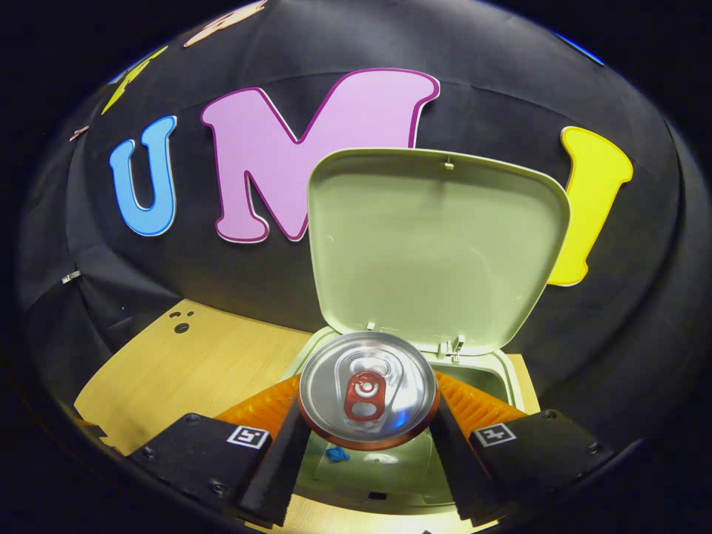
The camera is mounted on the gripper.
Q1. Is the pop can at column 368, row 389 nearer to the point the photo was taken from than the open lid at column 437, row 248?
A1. Yes

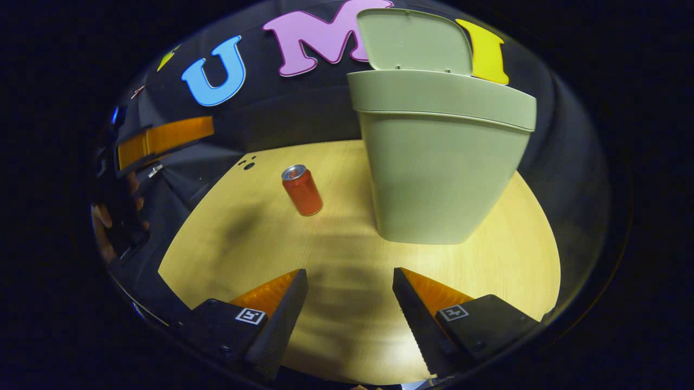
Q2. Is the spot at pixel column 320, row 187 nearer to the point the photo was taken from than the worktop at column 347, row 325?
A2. No

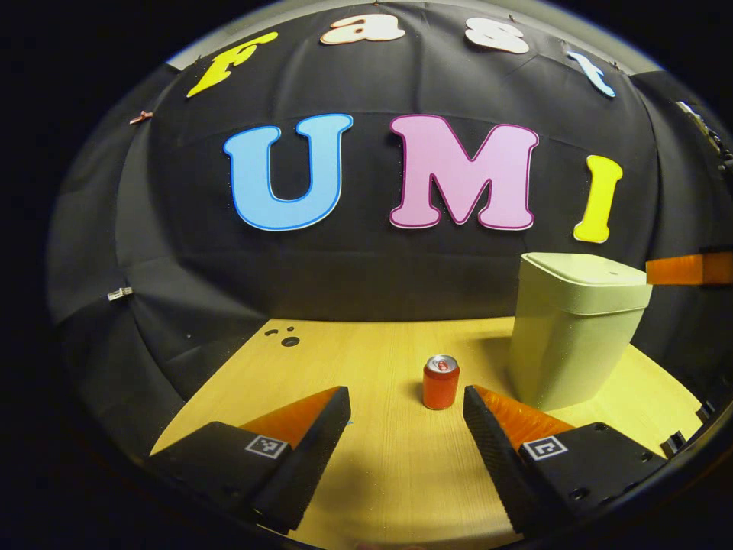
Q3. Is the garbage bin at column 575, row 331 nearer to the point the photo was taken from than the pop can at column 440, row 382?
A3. Yes

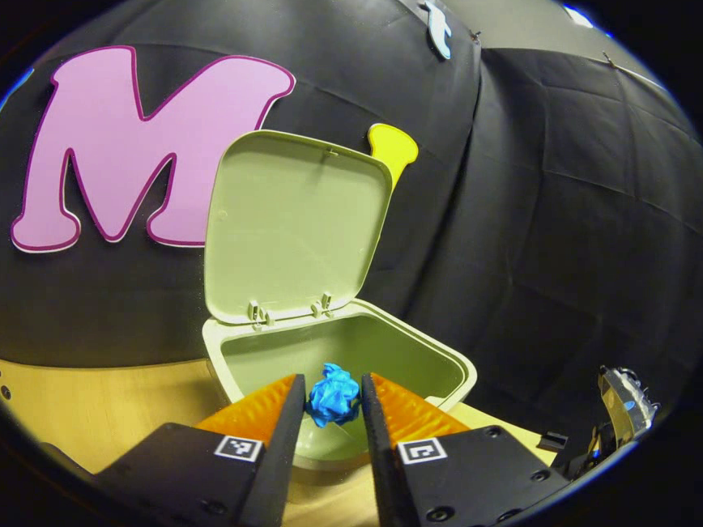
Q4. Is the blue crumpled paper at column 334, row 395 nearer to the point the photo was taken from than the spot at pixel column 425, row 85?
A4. Yes

